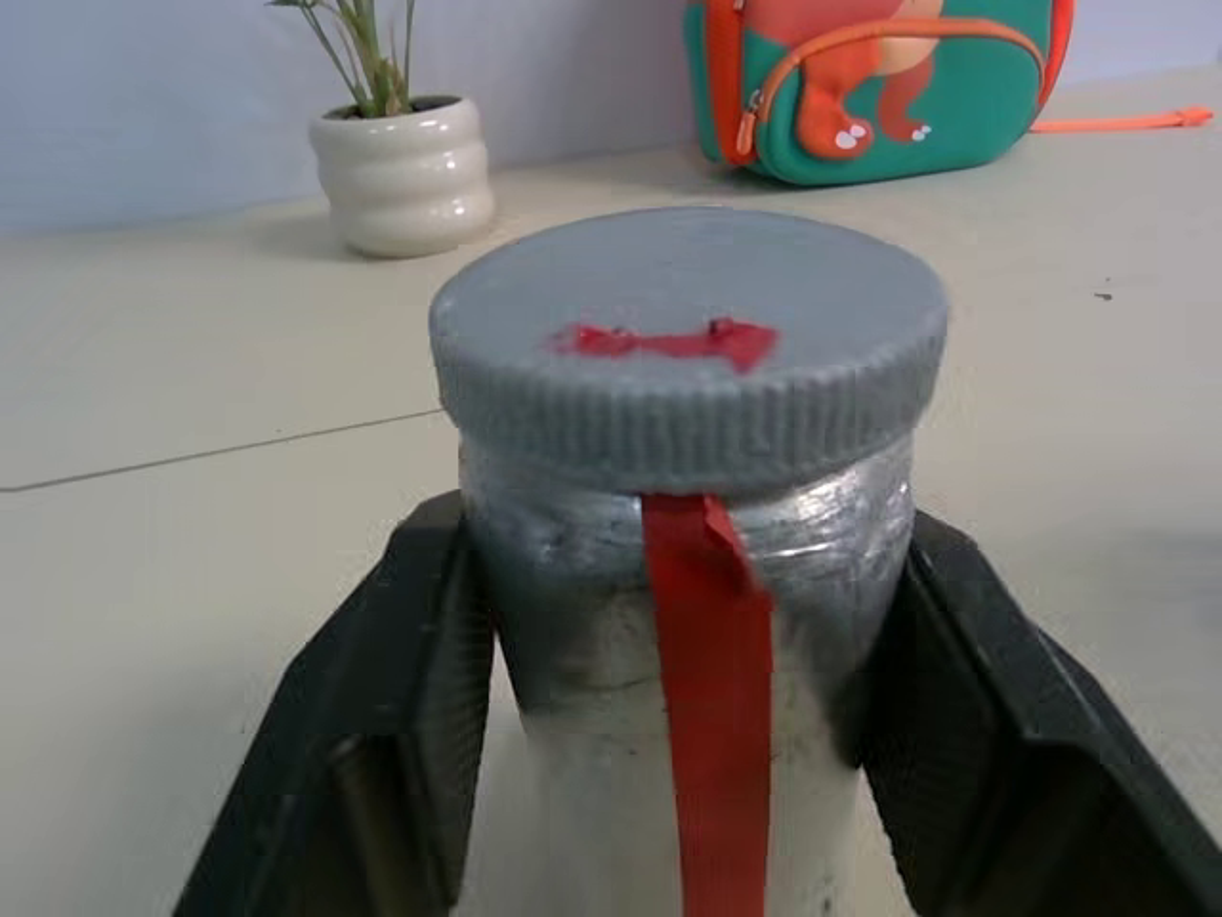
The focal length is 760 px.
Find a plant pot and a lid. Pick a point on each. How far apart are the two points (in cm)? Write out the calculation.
Plant pot: pixel (401, 178), depth ≈ 44.9 cm
Lid: pixel (686, 342), depth ≈ 6.1 cm
Difference across the image ≈ 20.6 cm
Depth difference = 44.9 - 6.1 = 38.8 cm
Total distance = √(difference across the image² + depth difference²) = √(20.6² + 38.8²) = 43.9 cm
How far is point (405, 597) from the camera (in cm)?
6.9
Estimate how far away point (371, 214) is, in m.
0.464
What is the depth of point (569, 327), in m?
0.065
